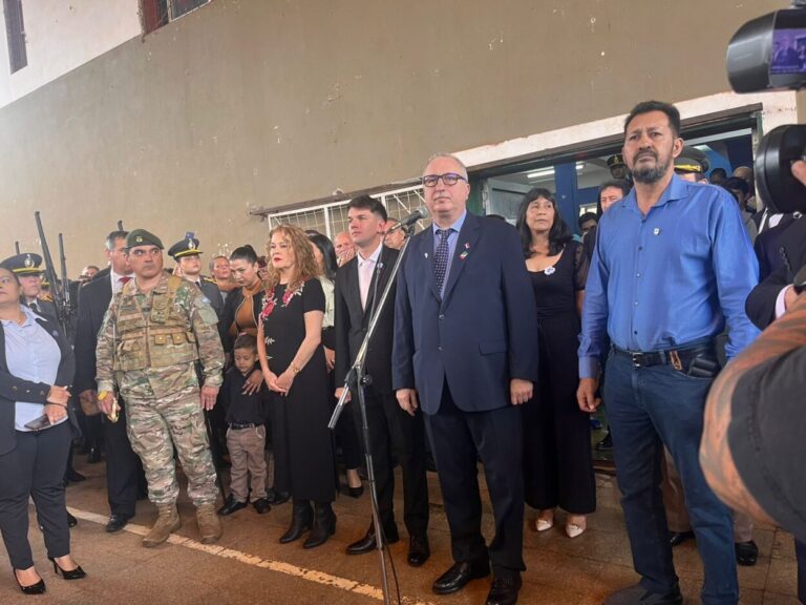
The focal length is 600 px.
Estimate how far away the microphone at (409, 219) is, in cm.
248.6
